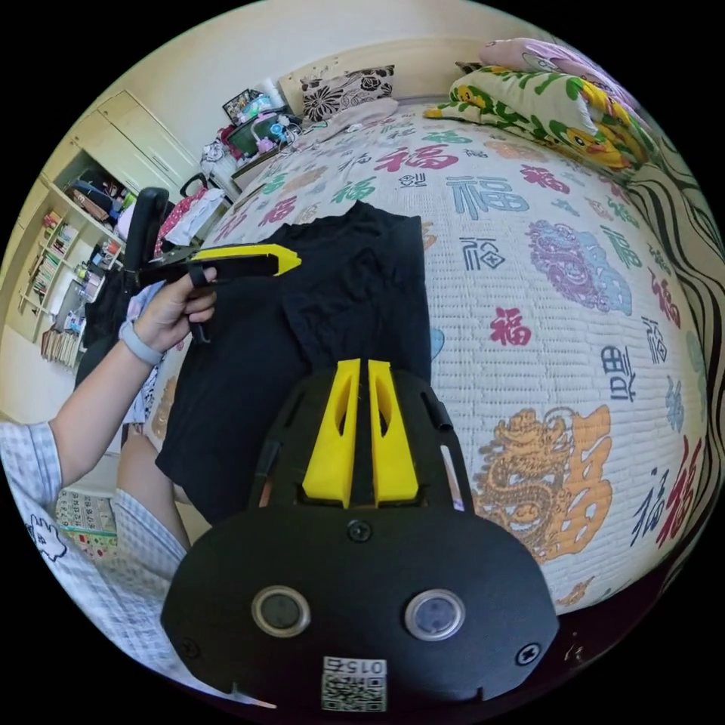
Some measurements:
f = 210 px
[INFO] sensor-to-surface at (313, 292) distance: 0.281 metres.
[INFO] point-to-point distance the surface at (469, 439)–the surface at (277, 533): 0.180 metres.
[INFO] the surface at (469, 439) depth value: 0.175 metres.
[INFO] Euclidean distance the surface at (526, 412) to the surface at (526, 404): 0.008 metres.
